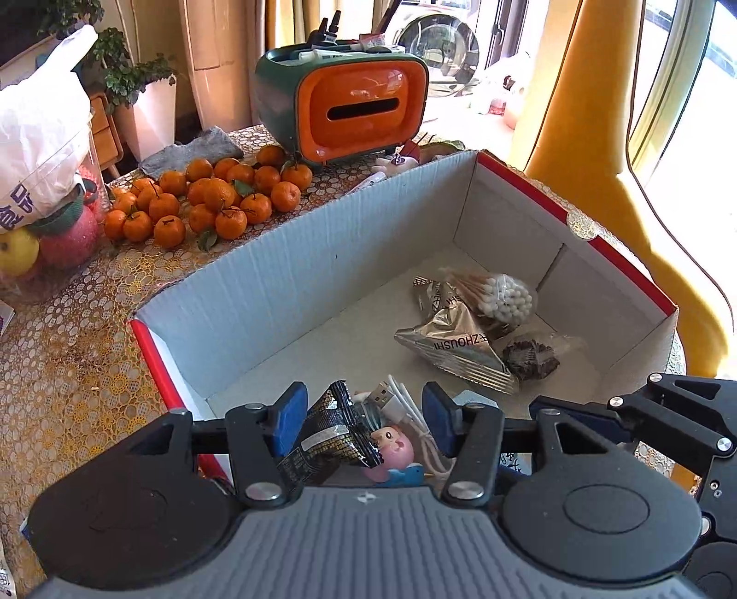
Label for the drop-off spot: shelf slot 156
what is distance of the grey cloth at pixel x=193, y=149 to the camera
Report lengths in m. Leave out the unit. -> 0.436
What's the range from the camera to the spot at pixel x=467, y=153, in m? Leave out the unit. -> 0.250
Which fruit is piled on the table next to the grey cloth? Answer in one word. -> Oranges
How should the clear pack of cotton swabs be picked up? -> Grip it gently around the middle so the swabs don't bend or spill.
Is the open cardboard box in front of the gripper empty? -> No, there are several items inside it.
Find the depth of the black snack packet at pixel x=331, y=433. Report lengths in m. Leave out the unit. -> 0.183
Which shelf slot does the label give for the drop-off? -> Slot 156
